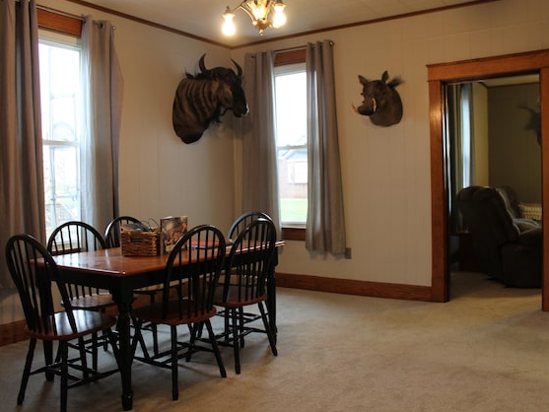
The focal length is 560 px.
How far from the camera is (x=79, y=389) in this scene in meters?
3.17

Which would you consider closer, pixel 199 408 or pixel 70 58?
pixel 199 408

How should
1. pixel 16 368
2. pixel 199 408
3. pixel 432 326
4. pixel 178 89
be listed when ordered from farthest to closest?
pixel 178 89 → pixel 432 326 → pixel 16 368 → pixel 199 408

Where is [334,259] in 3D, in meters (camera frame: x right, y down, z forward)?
(0.61, 0.54, 5.71)

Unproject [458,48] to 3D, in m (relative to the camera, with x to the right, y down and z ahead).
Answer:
(1.62, -1.38, 4.99)

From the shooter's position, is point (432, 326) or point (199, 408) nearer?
point (199, 408)

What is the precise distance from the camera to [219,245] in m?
3.19

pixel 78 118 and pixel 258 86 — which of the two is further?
pixel 258 86

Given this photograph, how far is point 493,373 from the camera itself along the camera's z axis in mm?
3334

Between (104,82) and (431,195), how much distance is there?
302cm

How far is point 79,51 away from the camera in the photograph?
456cm

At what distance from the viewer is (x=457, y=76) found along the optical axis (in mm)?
4986

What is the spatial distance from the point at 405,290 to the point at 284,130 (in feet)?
6.81

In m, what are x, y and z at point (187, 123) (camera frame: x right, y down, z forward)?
(-0.85, -0.80, 5.49)

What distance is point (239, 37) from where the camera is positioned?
5889 millimetres

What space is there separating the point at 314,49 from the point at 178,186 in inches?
75.1

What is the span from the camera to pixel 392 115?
17.3 ft

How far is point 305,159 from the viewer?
5925 mm

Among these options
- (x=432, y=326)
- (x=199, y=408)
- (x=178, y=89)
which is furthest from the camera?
(x=178, y=89)

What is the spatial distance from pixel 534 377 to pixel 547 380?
0.07 m

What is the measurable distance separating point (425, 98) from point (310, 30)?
1.37 m

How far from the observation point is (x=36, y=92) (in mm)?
4028

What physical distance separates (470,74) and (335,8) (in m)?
1.31
